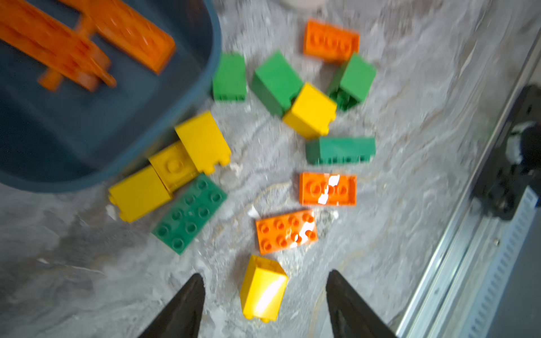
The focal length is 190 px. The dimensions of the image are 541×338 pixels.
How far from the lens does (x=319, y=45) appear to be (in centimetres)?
20.7

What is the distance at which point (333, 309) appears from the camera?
85 millimetres

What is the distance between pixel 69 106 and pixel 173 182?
106mm

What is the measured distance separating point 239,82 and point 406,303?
0.32 meters

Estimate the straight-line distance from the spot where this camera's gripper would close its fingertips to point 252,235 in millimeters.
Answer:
106

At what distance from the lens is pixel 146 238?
17.8 cm

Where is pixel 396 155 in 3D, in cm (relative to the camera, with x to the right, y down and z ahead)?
(16.7, -2.3, 24.0)

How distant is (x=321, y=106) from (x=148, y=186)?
0.571 feet

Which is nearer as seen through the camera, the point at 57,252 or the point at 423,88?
the point at 57,252

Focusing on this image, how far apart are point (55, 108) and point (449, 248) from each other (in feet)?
1.51

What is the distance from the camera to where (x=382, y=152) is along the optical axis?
0.23 m

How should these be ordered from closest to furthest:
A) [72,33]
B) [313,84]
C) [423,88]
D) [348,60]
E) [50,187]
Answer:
[50,187]
[72,33]
[348,60]
[313,84]
[423,88]

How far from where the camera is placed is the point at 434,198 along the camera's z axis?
0.25m

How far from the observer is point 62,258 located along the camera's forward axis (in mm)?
163

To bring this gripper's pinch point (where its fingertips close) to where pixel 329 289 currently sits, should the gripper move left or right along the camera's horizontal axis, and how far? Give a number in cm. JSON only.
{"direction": "right", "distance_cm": 3.2}

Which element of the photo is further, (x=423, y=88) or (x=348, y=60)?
(x=423, y=88)

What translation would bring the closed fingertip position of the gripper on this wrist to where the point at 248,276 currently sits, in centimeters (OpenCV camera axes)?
(-1.4, 3.9, 8.6)

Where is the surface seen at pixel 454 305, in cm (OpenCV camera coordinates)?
(25.5, 16.4, 25.4)

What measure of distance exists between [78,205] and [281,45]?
0.25 m

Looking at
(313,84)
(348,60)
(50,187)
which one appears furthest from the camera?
(313,84)

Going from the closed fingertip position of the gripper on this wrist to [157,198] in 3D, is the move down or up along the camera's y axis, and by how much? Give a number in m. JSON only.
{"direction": "up", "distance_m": 0.031}

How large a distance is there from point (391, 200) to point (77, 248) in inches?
13.06

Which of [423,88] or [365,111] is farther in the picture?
[423,88]

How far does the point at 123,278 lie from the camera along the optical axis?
173 millimetres

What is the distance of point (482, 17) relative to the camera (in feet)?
0.91

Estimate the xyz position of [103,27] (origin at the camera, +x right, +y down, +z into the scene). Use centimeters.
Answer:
(-13.6, -11.6, 16.0)

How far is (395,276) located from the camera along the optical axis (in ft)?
0.77
